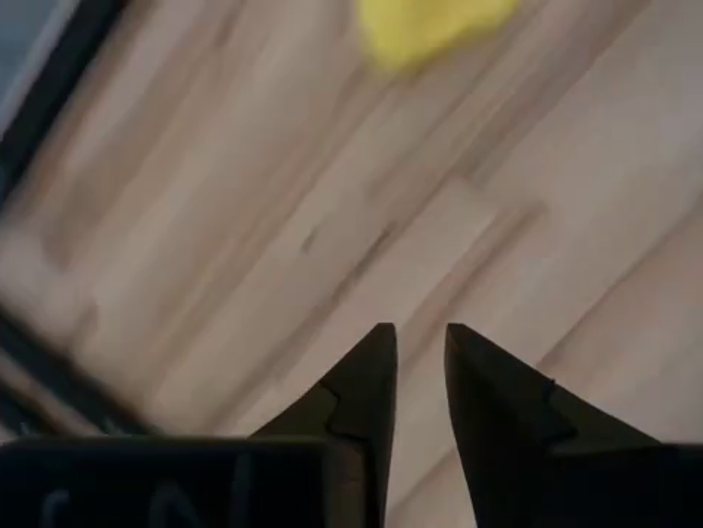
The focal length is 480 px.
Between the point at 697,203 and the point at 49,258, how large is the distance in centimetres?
48.2

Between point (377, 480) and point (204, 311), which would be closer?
point (377, 480)

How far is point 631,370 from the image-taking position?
333mm

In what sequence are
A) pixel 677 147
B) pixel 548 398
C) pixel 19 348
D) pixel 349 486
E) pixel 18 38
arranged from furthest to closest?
pixel 19 348 → pixel 18 38 → pixel 677 147 → pixel 548 398 → pixel 349 486

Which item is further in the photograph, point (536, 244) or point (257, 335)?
point (257, 335)

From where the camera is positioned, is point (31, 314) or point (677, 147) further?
point (31, 314)

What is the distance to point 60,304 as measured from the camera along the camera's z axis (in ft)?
1.275

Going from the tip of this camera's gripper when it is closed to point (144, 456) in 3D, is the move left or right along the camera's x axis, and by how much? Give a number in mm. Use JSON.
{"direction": "left", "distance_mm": 32}

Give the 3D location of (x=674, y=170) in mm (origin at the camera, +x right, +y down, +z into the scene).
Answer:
(221, -64, 308)

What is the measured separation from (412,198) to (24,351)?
330 mm

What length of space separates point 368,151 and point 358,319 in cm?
12.2

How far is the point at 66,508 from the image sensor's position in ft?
0.124

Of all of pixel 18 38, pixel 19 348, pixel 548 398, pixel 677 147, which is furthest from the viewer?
pixel 19 348

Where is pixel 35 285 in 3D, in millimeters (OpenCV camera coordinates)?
(-249, 17, 389)

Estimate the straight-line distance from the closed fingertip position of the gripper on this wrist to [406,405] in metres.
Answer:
0.269

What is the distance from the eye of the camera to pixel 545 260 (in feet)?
1.083

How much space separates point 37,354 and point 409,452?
1.007 feet

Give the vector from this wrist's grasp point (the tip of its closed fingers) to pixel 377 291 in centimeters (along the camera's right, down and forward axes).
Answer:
(0.2, 0.0, 24.3)

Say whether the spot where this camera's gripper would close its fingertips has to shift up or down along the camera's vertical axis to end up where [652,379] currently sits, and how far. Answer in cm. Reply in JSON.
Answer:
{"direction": "down", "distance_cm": 6.4}

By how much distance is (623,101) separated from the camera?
307 mm

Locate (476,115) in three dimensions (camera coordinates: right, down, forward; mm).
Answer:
(87, -103, 323)

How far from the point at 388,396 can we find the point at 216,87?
1.063 feet

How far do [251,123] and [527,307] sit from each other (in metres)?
0.240

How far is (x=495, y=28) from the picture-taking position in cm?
31.0

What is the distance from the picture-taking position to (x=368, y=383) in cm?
7.4

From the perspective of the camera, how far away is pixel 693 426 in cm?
33.2

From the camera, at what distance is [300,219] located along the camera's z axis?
0.351m
